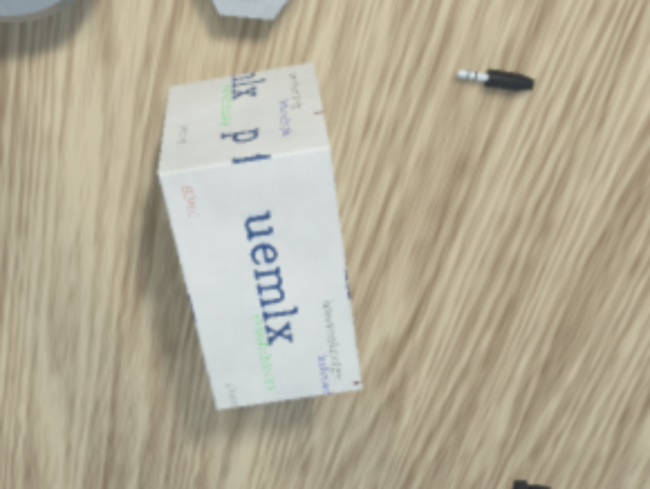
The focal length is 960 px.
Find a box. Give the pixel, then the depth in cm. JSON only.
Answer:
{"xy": [261, 236], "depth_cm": 38.0}

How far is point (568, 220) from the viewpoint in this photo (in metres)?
0.49

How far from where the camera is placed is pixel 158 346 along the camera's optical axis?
0.51 metres

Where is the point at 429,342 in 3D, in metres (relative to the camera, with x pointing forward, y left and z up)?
(0.524, -0.056, -0.053)

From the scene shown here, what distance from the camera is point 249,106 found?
40.4cm

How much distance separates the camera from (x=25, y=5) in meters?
0.38

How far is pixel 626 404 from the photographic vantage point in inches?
22.00

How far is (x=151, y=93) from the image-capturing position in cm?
43.7

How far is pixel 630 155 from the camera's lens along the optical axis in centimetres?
47.5

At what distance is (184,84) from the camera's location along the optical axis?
0.43m

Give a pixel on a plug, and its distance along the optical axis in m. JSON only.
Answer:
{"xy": [500, 79], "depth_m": 0.440}
